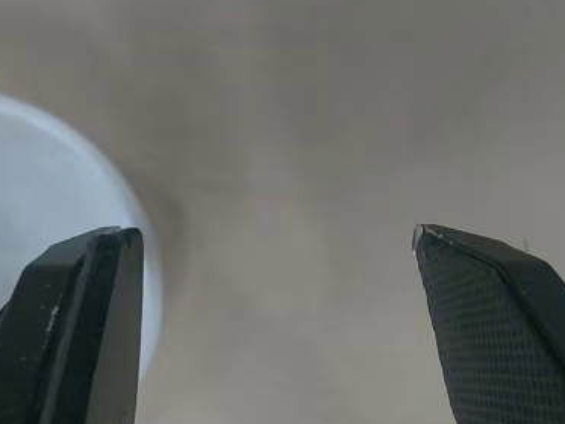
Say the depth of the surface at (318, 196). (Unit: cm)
11.3cm

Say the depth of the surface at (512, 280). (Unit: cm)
7.6cm

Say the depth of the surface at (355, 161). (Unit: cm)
11.3cm

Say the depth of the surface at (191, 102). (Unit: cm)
10.7cm

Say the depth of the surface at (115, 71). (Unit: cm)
10.4cm

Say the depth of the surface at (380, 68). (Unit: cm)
11.3cm

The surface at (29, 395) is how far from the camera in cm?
5.7cm

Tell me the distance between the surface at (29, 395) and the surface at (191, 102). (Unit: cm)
6.4cm

